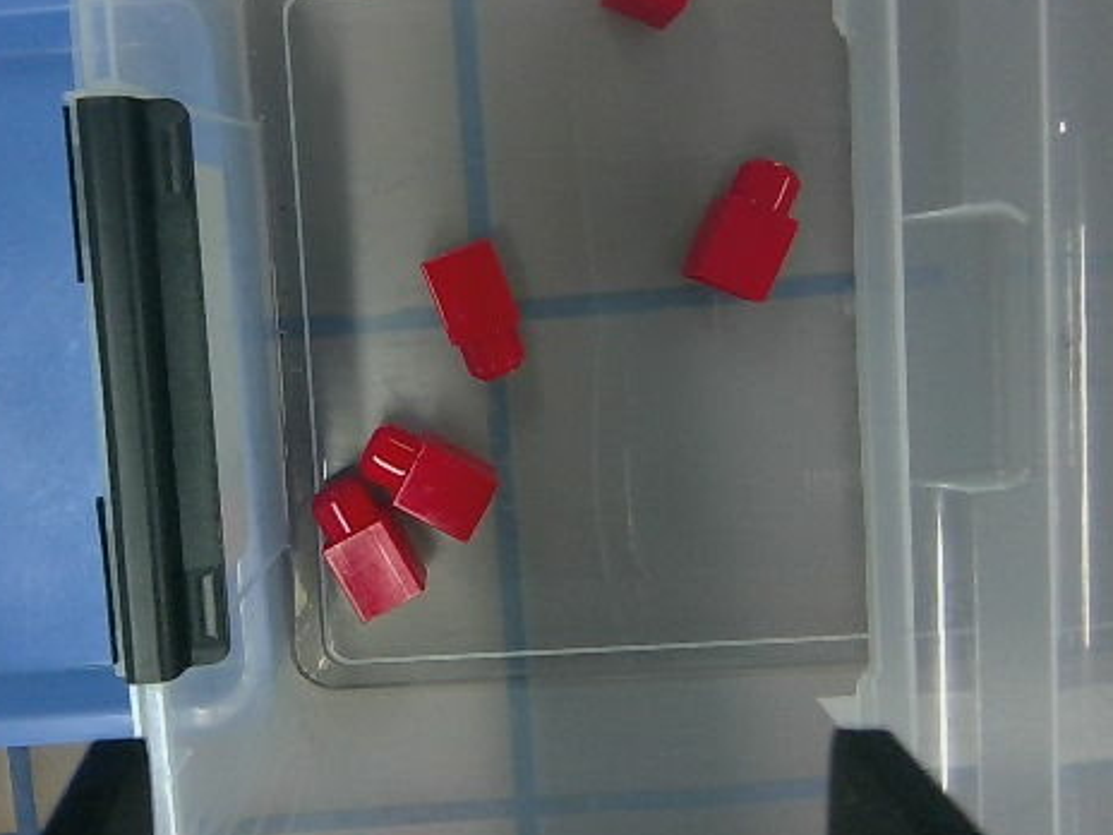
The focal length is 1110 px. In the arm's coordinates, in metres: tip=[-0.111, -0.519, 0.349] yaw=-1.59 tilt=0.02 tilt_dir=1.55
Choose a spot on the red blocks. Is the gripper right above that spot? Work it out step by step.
Red blocks: at (437, 483)
Going straight down, the gripper lands at: (444, 406)
Gap right in the picture ≈ -0.003 m
Gap up in the picture ≈ -0.029 m
Picture right, in the arm's axes = (cos(yaw), sin(yaw)) = (cos(-1.59), sin(-1.59)) = (-0.019, -1.000)
Picture up, in the arm's axes = (-sin(yaw), cos(yaw)) = (1.000, -0.019)
Move = gap right · picture right + gap up · picture up = -0.003 · (-0.019, -1.000) + (-0.029) · (1.000, -0.019) = (-0.029, 0.004) m
Goal = tip + move = (-0.111, -0.519) + (-0.029, 0.004) = (-0.140, -0.515) m
Length of the move = √((-0.029)² + 0.004²) = 0.029 m
Lined up (within 0.02 m)? 0.029 ≥ 0.02, so no
